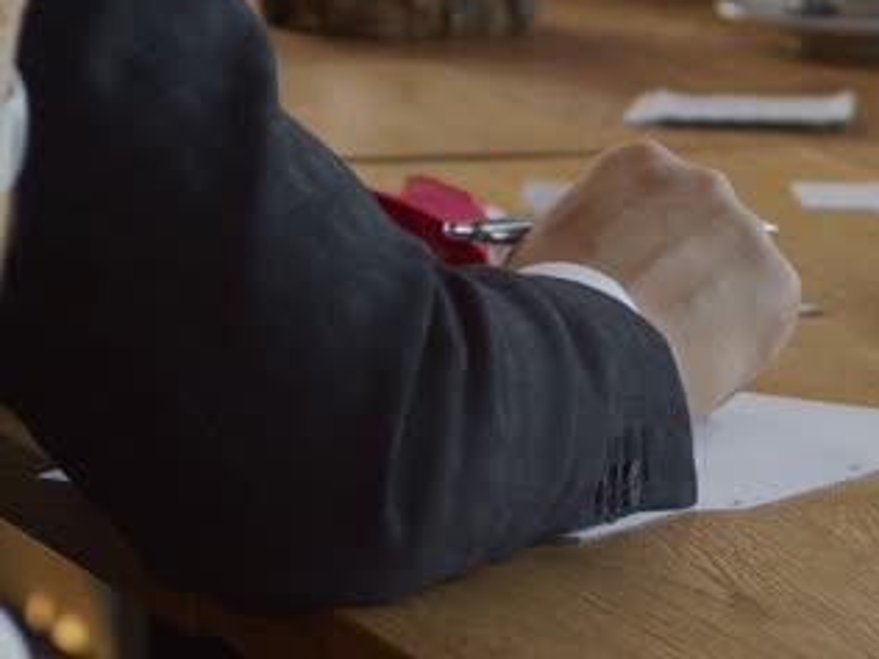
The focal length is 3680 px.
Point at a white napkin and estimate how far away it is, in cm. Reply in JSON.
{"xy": [741, 109], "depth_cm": 182.5}
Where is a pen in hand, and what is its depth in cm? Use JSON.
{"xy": [504, 229], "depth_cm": 135.3}
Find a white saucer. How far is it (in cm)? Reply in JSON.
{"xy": [849, 23], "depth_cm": 205.6}
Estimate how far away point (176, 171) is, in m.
1.085
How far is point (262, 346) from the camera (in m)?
1.088
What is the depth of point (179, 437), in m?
1.101
